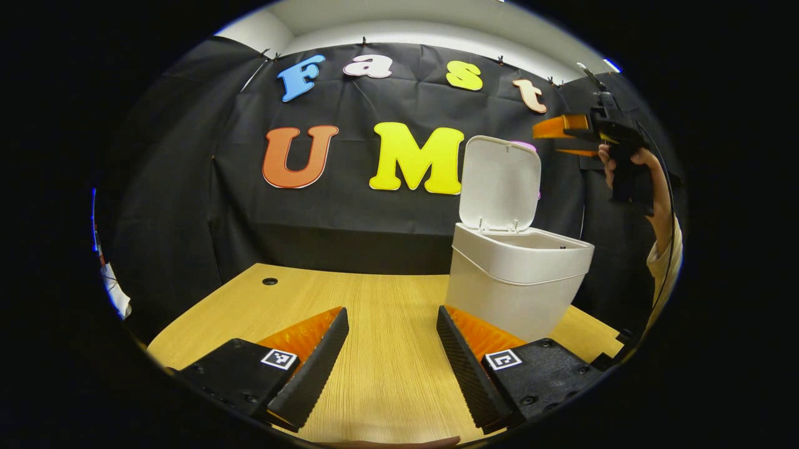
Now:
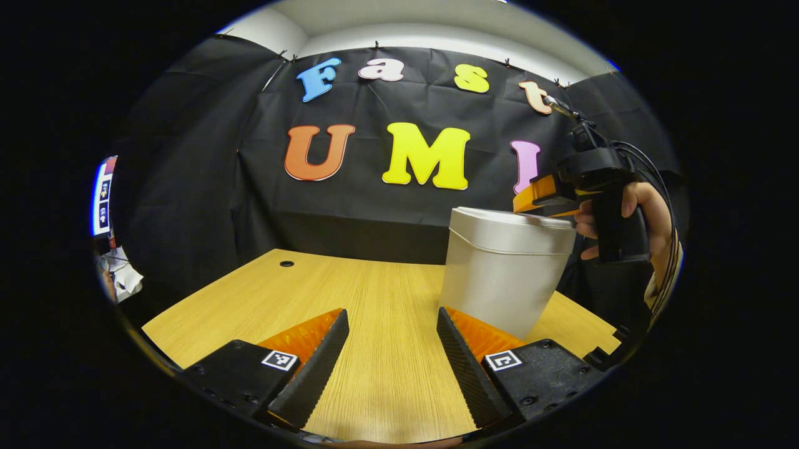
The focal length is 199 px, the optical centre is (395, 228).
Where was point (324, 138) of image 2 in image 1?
[305, 140]
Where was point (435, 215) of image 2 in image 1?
[428, 223]
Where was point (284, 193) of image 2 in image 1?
[263, 203]
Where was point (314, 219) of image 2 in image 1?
[297, 230]
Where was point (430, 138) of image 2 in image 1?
[421, 138]
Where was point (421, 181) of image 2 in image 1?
[411, 186]
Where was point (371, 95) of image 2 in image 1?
[357, 93]
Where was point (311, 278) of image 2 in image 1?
[300, 293]
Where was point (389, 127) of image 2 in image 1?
[377, 127]
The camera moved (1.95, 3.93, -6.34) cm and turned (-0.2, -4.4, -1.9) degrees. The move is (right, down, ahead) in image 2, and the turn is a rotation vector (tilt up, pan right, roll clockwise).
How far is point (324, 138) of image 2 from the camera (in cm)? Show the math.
Match in image 1: (305, 140)
Lens distortion: too large to triangulate
Depth by eye ≈ 73.1 cm
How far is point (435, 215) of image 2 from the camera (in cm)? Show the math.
Match in image 1: (428, 223)
Lens distortion: small
Corrected for the turn = (428, 223) rotated by (0.2, 4.4, 1.9) degrees = (444, 224)
Disparity in x = 444 - 435 = 9 px, too small to triangulate
Depth by eye ≈ 78.0 cm
